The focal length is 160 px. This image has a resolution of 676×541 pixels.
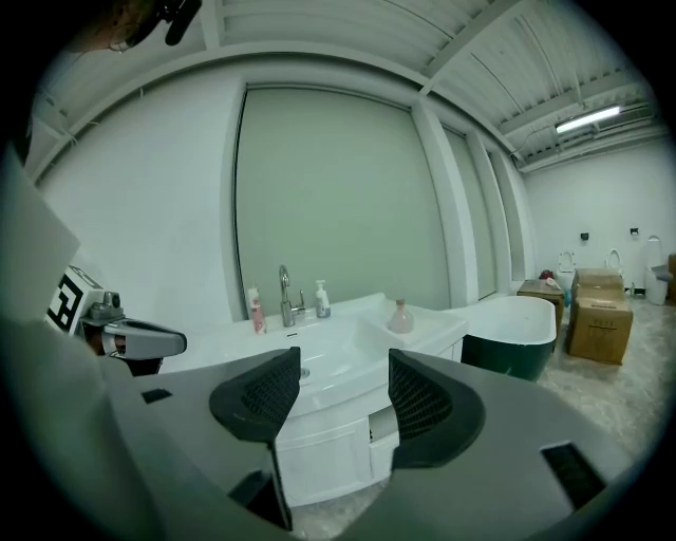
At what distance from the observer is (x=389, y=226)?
1071 mm

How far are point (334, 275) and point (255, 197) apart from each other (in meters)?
0.653

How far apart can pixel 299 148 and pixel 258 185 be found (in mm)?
375

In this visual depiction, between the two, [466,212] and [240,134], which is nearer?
[240,134]

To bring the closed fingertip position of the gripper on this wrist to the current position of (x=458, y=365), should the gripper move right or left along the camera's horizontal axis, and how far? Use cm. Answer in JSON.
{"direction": "right", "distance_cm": 7.5}

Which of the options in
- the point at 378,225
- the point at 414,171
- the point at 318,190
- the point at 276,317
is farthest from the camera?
the point at 414,171

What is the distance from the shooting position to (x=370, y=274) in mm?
1019

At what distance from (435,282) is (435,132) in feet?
4.605

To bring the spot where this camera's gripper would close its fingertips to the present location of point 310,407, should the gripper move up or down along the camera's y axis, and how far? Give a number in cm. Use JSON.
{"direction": "down", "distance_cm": 19.8}

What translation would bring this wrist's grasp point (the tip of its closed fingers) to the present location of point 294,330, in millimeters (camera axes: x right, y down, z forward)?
(-183, 199, 519)

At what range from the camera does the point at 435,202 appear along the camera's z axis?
123.9 cm

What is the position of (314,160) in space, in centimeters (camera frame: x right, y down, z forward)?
(-16.6, -71.1, 91.2)

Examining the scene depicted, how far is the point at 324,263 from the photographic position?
0.926 m

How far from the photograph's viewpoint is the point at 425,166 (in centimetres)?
122.0

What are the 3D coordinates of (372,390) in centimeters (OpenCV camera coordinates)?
(6.9, 25.6, 28.7)

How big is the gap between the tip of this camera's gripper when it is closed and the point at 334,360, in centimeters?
58.1

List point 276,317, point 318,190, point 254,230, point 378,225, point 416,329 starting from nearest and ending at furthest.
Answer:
point 416,329
point 276,317
point 254,230
point 318,190
point 378,225

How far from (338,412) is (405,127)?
2.009 metres

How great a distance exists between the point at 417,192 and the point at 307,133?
3.145ft

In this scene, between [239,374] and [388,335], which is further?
[388,335]

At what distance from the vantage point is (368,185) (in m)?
1.025

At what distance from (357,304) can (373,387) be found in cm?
53.0

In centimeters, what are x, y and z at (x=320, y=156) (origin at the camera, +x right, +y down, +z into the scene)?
(-12.7, -74.5, 92.4)

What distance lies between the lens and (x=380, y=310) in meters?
0.748

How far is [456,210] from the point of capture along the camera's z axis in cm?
111.4

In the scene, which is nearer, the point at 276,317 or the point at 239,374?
the point at 239,374

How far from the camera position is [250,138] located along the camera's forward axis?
788mm
